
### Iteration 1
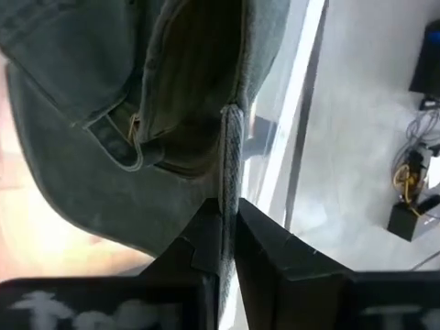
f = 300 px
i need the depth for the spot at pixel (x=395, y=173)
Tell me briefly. 2.490 m or so.
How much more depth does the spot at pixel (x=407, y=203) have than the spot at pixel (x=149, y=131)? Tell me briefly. About 2.376 m.
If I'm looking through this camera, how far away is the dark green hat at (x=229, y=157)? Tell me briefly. Estimated at 0.088 m.
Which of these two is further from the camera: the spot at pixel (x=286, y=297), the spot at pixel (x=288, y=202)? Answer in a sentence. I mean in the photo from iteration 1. The more distant is the spot at pixel (x=288, y=202).

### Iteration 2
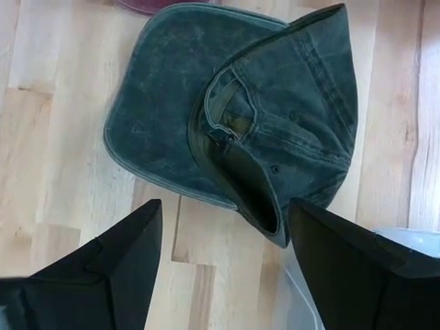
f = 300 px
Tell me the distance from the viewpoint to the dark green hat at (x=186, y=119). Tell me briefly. Depth: 0.277 m.
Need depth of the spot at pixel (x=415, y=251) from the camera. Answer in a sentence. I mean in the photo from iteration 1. The camera is 3.319 m from the spot at pixel (x=415, y=251).
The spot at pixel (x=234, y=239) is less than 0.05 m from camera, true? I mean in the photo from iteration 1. No.
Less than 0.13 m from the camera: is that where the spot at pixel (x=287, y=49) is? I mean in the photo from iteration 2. No.
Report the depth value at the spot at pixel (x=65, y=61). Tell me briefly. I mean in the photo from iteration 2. 0.277 m from the camera.
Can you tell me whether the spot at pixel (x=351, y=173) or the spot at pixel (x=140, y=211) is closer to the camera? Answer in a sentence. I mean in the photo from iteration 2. I'd say the spot at pixel (x=140, y=211).
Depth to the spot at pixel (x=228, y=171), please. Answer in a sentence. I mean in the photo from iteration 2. The depth is 0.273 m.
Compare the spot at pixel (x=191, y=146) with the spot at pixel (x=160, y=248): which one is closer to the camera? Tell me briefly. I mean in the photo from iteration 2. The spot at pixel (x=160, y=248), by the look of it.
